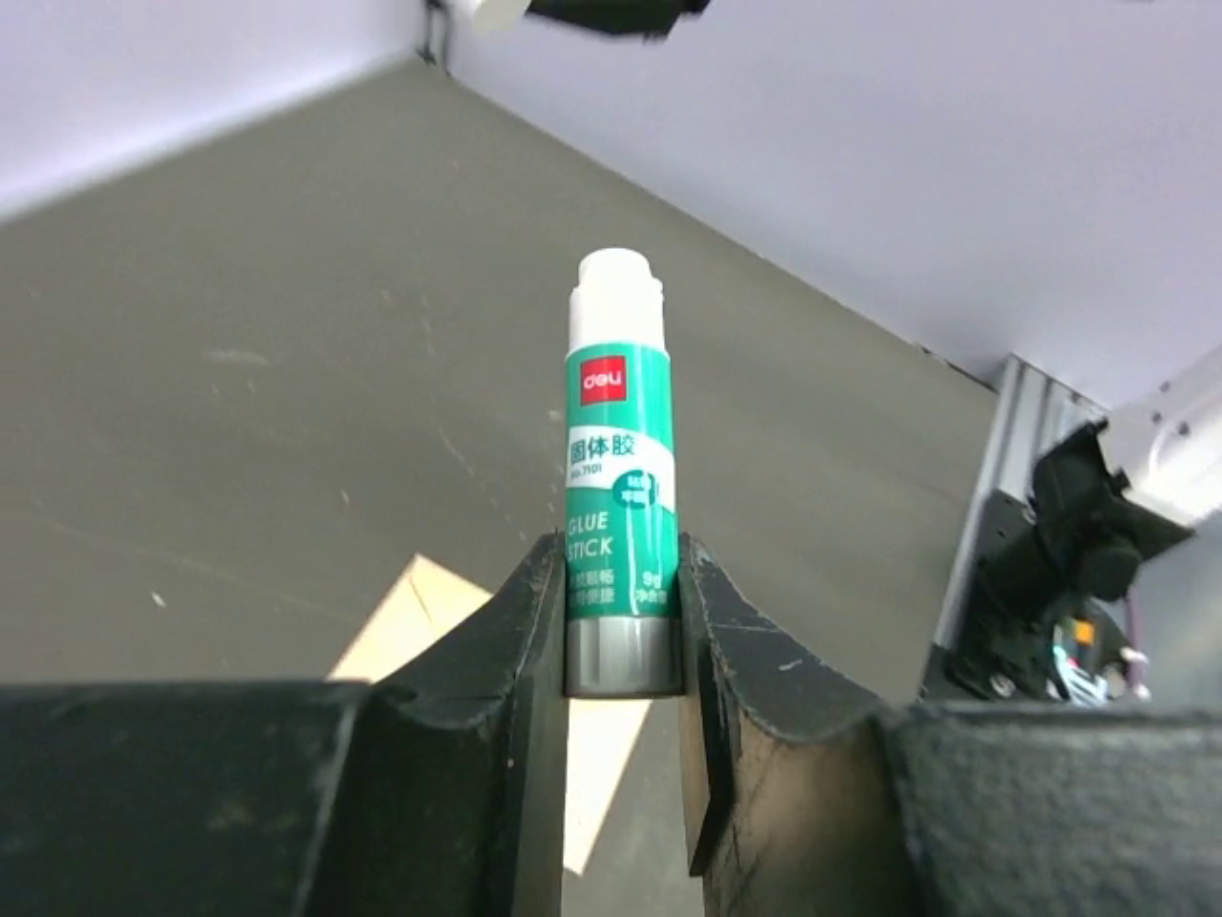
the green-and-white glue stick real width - 19 millimeters
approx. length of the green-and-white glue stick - 83 millimeters
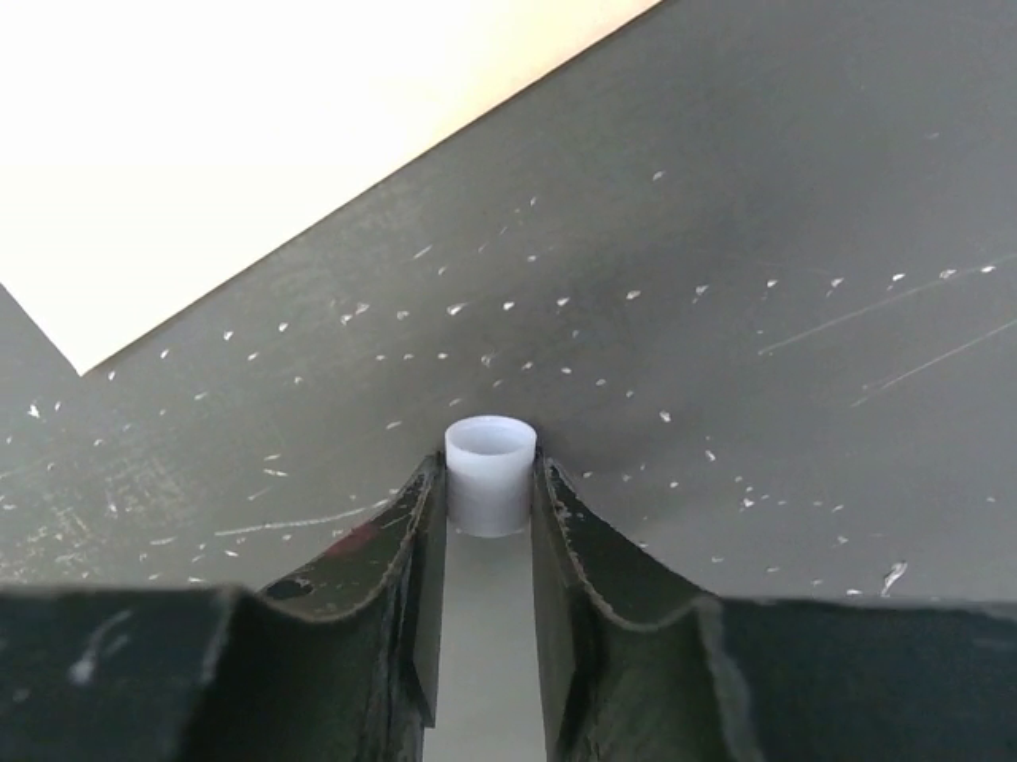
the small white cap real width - 17 millimeters
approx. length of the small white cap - 27 millimeters
